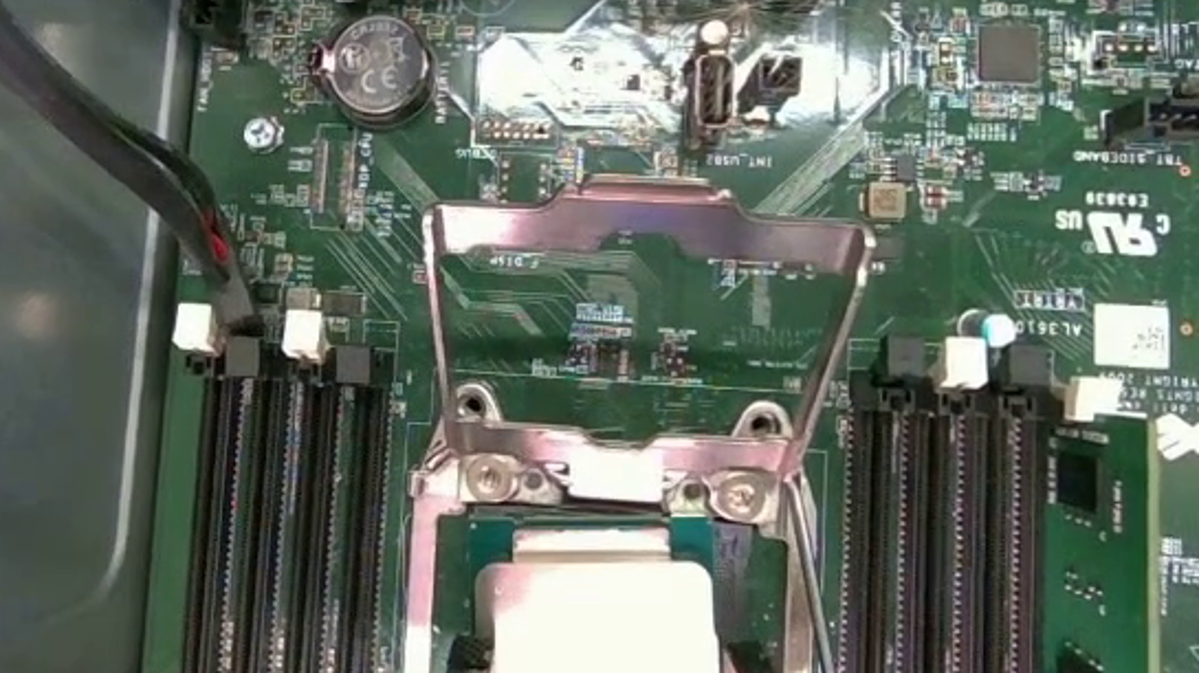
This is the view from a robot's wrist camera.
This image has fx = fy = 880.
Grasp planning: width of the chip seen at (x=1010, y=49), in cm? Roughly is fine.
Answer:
1 cm
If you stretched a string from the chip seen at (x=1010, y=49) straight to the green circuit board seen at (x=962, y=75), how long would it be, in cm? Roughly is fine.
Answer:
1 cm
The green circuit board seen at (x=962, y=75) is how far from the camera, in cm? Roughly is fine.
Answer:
17 cm
